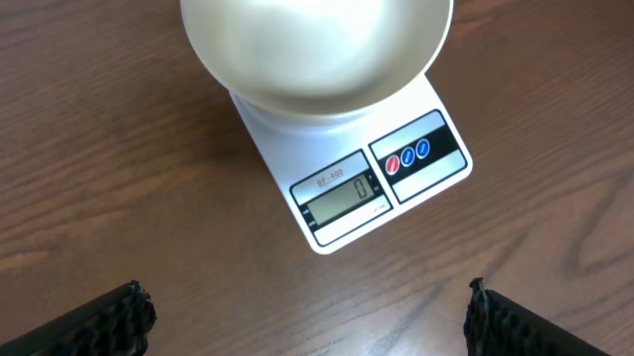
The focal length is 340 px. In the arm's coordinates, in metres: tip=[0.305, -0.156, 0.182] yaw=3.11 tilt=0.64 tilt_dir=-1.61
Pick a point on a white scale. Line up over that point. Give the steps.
White scale: at (358, 168)
Spot straight below the gripper: (308, 271)
Error right in the picture ≈ 0.039 m
Error up in the picture ≈ 0.082 m
Picture right, in the arm's axes = (cos(yaw), sin(yaw)) = (cos(3.11), sin(3.11)) = (-1.000, 0.032)
Picture up, in the arm's axes = (-sin(yaw), cos(yaw)) = (-0.032, -1.000)
Move = error right · picture right + error up · picture up = 0.039 · (-1.000, 0.032) + 0.082 · (-0.032, -1.000) = (-0.042, -0.081) m
Target = tip + move = (0.305, -0.156) + (-0.042, -0.081) = (0.263, -0.237) m
Distance to move = √((-0.042)² + (-0.081)²) = 0.091 m
Lined up already (within 0.02 m)? 0.091 ≥ 0.02, so no
